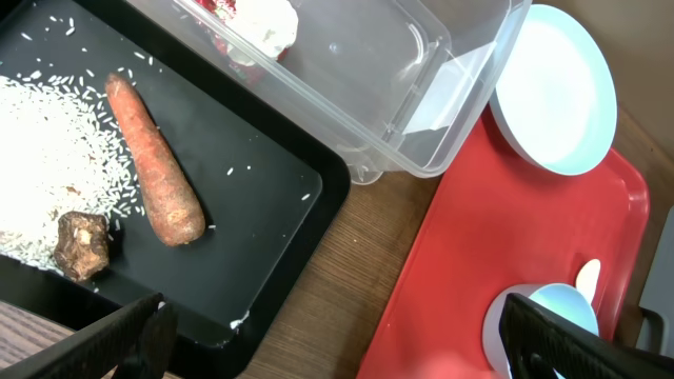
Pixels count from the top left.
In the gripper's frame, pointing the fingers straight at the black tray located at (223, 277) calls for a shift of 9 cm to the left and 11 cm down.
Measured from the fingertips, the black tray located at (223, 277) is 20 cm away.
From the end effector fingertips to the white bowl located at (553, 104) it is 40 cm.
